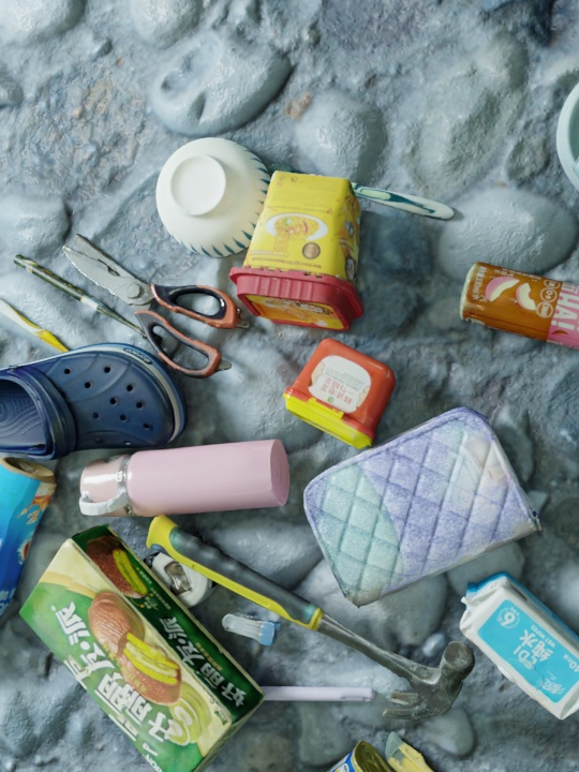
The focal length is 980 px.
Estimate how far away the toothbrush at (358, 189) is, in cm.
95.6
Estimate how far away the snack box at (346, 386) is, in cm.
92.7
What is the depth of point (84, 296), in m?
1.007
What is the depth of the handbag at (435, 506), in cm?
91.2
